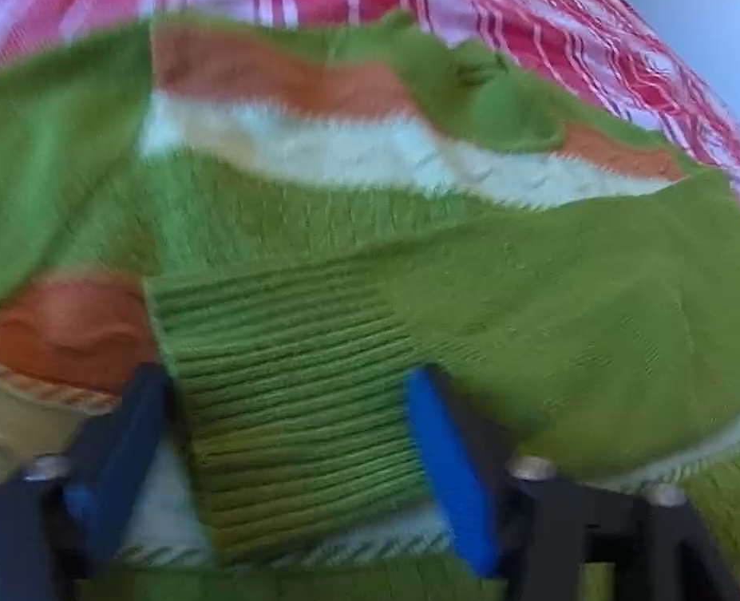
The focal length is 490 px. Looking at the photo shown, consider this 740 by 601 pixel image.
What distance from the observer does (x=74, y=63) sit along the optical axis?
0.504 feet

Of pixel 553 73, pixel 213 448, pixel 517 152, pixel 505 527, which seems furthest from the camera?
pixel 553 73

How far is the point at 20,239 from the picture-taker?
112mm

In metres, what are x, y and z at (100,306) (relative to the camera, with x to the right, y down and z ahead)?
(-0.067, 0.003, 0.110)

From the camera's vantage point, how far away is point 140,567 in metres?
0.090

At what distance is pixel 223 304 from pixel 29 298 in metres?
0.051

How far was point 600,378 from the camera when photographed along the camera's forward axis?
0.444 ft

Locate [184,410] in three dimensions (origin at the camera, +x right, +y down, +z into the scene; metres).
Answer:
(-0.042, 0.026, 0.105)

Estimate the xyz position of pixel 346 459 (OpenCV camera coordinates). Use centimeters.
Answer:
(-0.5, 3.8, 11.1)

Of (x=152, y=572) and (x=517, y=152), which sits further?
(x=517, y=152)

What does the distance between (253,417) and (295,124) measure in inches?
4.80

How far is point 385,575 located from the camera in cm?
10.3

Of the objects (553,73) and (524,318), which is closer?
(524,318)

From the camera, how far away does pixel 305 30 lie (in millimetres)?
212

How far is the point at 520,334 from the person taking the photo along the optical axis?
136mm

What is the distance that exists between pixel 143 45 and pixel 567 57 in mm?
339

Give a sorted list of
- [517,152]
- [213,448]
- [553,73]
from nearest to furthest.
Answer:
[213,448], [517,152], [553,73]

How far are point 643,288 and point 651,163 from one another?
16.5cm

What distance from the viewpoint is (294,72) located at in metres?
0.192

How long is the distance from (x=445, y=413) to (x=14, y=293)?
10.7cm

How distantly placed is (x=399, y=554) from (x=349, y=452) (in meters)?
0.029

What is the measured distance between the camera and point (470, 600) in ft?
0.337
